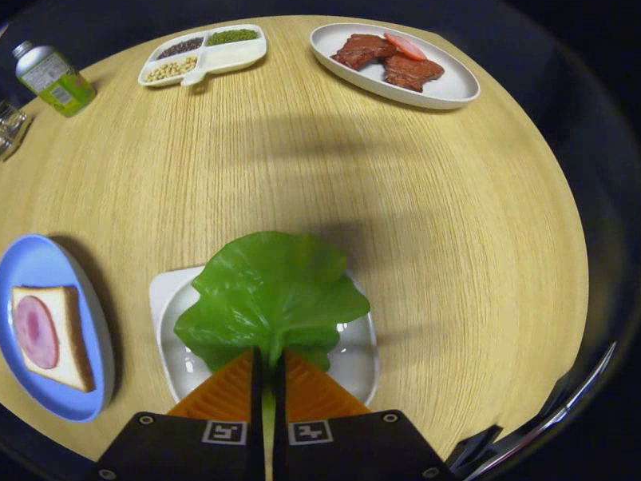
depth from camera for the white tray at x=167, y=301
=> 0.155 m
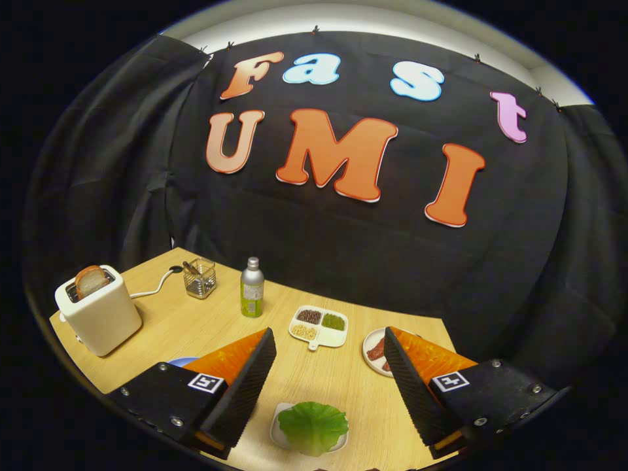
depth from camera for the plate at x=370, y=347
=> 0.478 m
